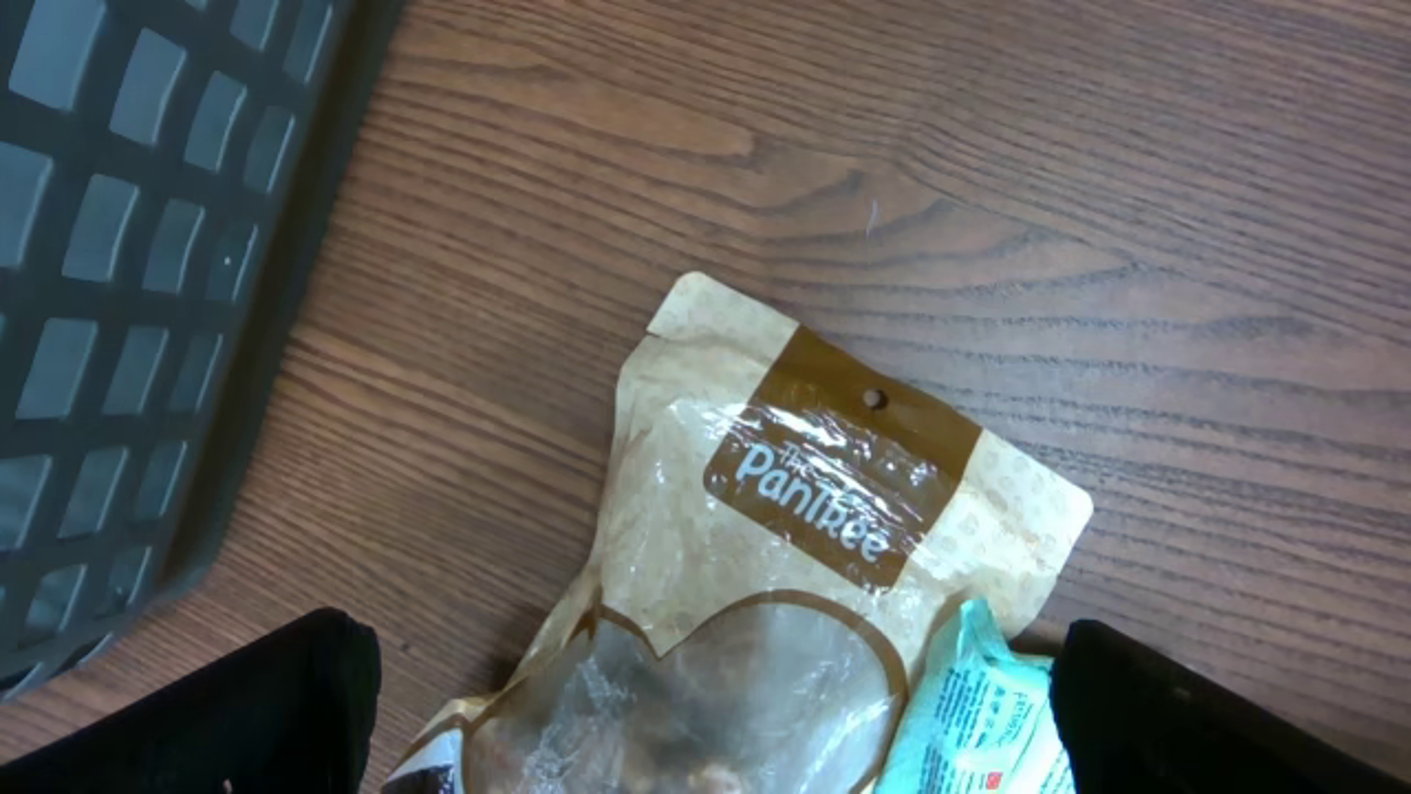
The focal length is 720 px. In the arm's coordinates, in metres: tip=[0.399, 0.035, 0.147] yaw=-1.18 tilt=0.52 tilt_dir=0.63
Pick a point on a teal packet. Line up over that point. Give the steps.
Teal packet: at (977, 742)
Where the gripper would land: (759, 525)
Offset right in the image ≈ 0.064 m
Offset up in the image ≈ -0.060 m
Image right, in the arm's axes = (cos(yaw), sin(yaw)) = (cos(-1.18), sin(-1.18)) = (0.381, -0.925)
Image up, in the arm's axes = (-sin(yaw), cos(yaw)) = (0.925, 0.381)
Move = offset right × image right + offset up × image up = 0.064 × (0.381, -0.925) + (-0.060) × (0.925, 0.381) = (-0.031, -0.082) m
Target = tip + move = (0.399, 0.035) + (-0.031, -0.082) = (0.368, -0.047) m
Length of the move = √((-0.031)² + (-0.082)²) = 0.088 m
Lined up to begin with (within 0.02 m)? 0.088 ≥ 0.02, so no
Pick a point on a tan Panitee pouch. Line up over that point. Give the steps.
Tan Panitee pouch: at (821, 508)
Where the gripper would land: (759, 525)
Offset right in the image ≈ 0.019 m
Offset up in the image ≈ 0.005 m
Image right, in the arm's axes = (cos(yaw), sin(yaw)) = (cos(-1.18), sin(-1.18)) = (0.381, -0.925)
Image up, in the arm's axes = (-sin(yaw), cos(yaw)) = (0.925, 0.381)
Move = offset right × image right + offset up × image up = 0.019 × (0.381, -0.925) + 0.005 × (0.925, 0.381) = (0.012, -0.016) m
Target = tip + move = (0.399, 0.035) + (0.012, -0.016) = (0.411, 0.019) m
Length of the move = √(0.012² + (-0.016)²) = 0.02000 m
Lined up to begin with (within 0.02 m)? 0.02000 ≥ 0.02, so no
